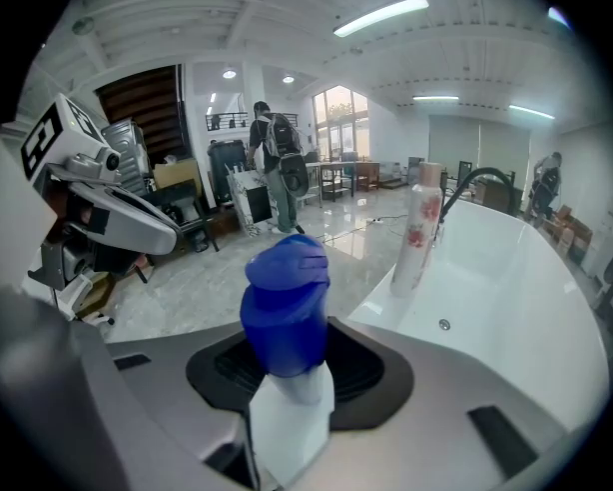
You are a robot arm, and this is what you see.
In this picture, how far from the camera is the spot at pixel (379, 306)?

23 centimetres

Give the pixel coordinates of a pink-and-white bottle.

(422, 226)

Q: distance between the spot at pixel (422, 319) and the spot at pixel (346, 212)?

231 centimetres

